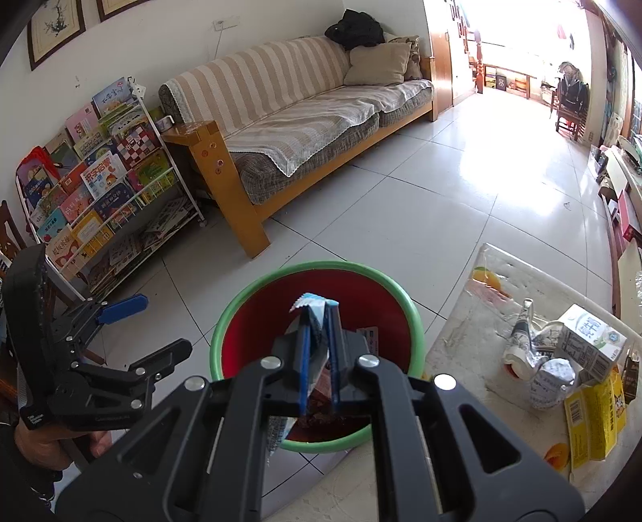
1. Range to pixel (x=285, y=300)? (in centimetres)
35.9 cm
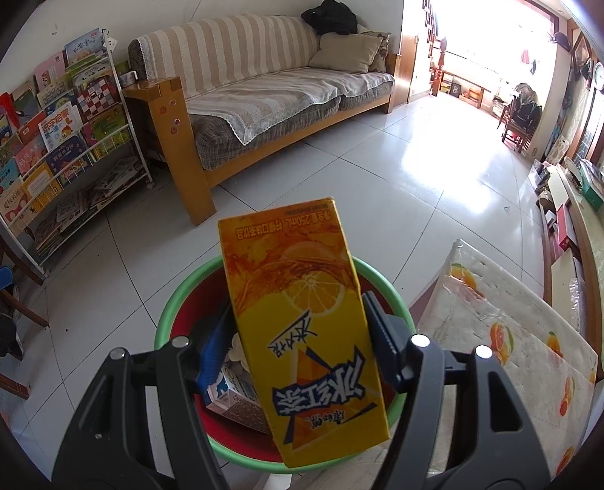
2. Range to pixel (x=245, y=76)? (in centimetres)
116.5 cm
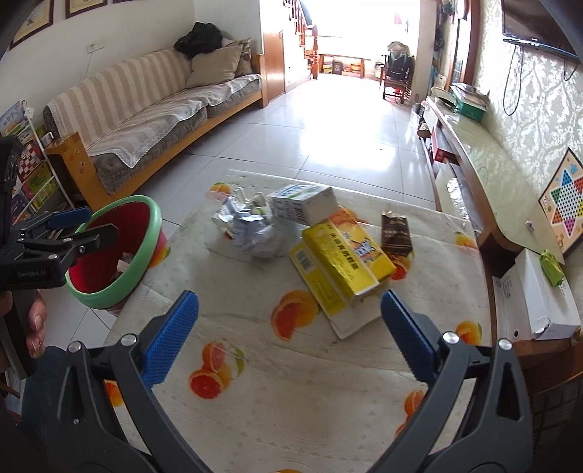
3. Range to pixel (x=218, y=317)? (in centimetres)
25.7 cm
